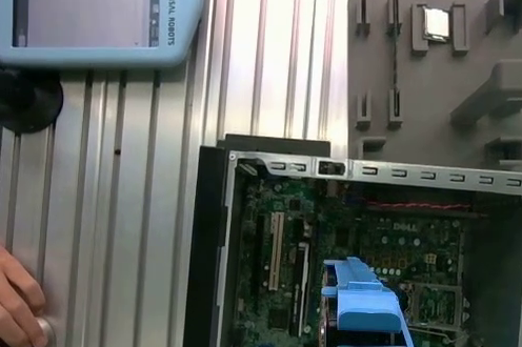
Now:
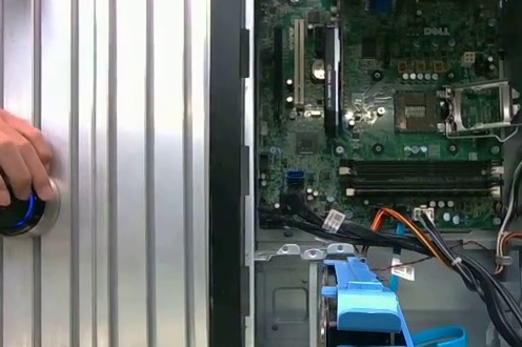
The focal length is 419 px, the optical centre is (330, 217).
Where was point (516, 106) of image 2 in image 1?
[465, 314]
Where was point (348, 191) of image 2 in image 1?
out of view
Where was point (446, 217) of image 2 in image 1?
out of view
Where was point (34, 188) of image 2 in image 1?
[31, 340]
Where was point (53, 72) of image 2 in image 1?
[57, 223]
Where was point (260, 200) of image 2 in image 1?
out of view
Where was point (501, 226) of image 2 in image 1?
out of view
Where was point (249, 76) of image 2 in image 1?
[216, 345]
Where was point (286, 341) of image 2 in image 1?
out of view
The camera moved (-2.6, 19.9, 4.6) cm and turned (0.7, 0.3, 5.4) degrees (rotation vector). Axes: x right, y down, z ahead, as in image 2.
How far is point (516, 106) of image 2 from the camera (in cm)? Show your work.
In image 1: (465, 314)
Lens distortion: small
With the camera's turn undone = (465, 314) rotated by (-0.7, -0.3, -5.4) degrees = (472, 306)
Disparity in y = 306 - 106 = 200 px
Pixels from centre = 306 - 217 = 89 px
Depth = (focal length · move down - pixels from centre · move ahead) / disparity = (419 · 19.9 - 89 · 4.6) / 200 = (8338.1 - 409.4) / 200 = 7928.7 / 200 = 39.6 cm
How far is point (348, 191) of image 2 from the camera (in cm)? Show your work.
In image 1: out of view, so can't triangulate
Depth ≈ 39.4 cm
